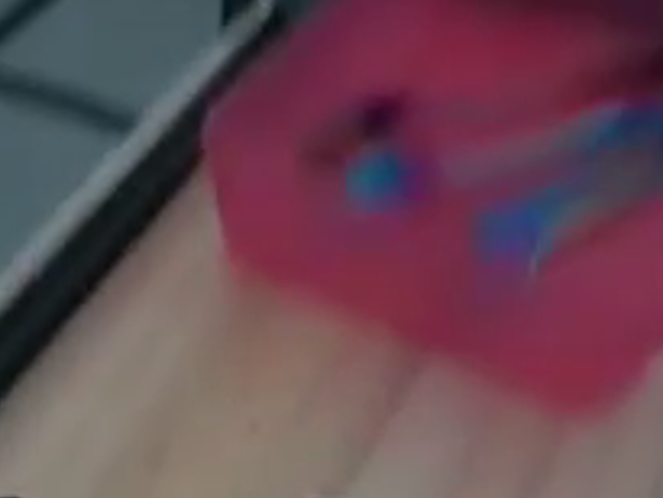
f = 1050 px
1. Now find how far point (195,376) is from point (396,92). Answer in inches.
8.1in
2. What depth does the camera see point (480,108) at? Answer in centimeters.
54.3cm
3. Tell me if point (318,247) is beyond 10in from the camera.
yep
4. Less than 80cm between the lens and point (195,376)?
yep
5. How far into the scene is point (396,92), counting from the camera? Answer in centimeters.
54.7cm
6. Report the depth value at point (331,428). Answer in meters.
0.393m
